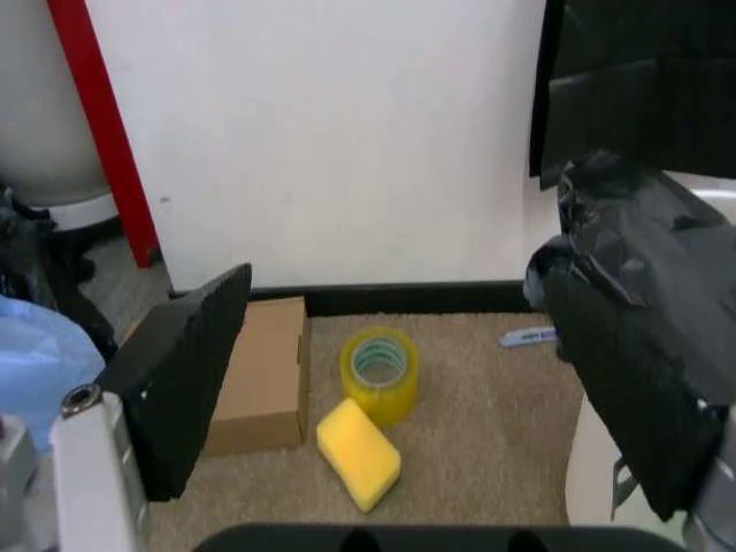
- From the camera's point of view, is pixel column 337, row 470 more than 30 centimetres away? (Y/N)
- Y
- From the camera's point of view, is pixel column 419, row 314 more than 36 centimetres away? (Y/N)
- Y
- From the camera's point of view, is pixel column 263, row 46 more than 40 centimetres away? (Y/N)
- Y
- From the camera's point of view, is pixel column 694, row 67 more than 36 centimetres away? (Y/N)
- Y
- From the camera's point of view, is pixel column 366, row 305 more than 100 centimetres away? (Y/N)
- N
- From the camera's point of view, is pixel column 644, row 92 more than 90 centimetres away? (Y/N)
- N
